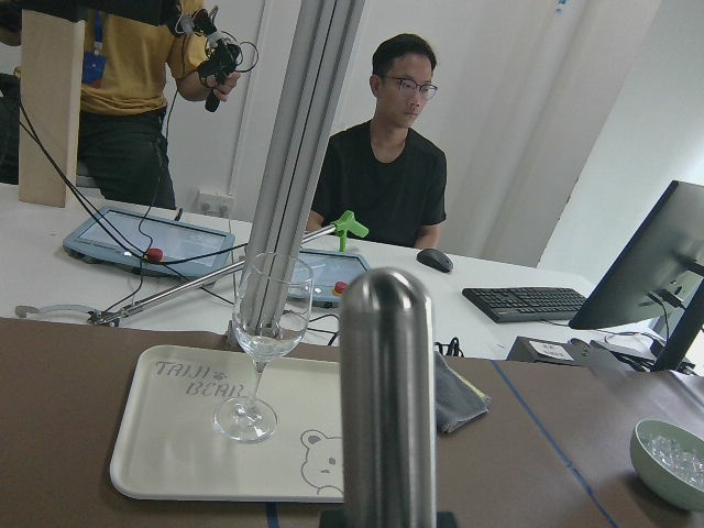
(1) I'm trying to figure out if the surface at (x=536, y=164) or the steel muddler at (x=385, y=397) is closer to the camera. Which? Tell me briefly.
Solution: The steel muddler at (x=385, y=397).
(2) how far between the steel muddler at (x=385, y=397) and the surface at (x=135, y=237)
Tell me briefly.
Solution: Around 1072 millimeters, point to point.
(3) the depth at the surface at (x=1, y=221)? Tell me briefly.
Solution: Approximately 1032 millimeters.
